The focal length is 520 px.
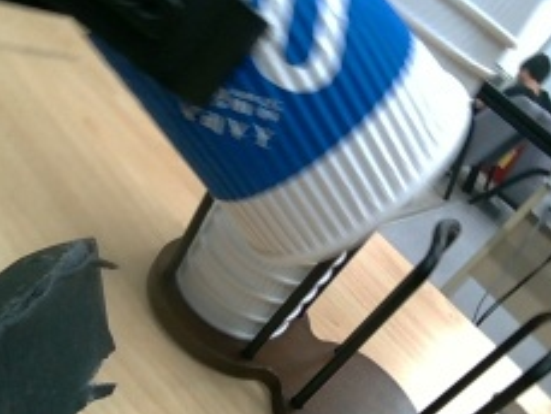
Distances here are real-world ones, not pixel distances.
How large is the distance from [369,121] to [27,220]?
23.8cm

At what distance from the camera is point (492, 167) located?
11.917ft

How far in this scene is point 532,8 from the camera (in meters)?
0.213

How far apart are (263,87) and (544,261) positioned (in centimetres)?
150.1

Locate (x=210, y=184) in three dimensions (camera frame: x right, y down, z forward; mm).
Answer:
(-17, -6, 139)

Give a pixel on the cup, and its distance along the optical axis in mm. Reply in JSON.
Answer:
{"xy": [309, 73], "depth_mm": 114}

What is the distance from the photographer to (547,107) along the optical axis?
3.612 metres

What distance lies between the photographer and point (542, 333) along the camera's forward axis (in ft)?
4.624

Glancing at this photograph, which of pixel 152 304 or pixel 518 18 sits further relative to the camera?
pixel 152 304

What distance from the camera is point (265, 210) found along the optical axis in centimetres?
13.3

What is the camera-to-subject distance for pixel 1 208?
0.292m

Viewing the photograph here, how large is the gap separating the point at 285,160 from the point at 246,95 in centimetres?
1.7

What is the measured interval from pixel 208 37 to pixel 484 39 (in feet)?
0.496

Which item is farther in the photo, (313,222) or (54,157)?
(54,157)

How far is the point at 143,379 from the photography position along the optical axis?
25.4cm

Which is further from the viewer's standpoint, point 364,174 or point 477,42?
point 477,42

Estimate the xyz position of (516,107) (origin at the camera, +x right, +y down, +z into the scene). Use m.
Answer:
(0.504, -0.209, 1.067)

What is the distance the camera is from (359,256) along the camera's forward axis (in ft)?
1.578
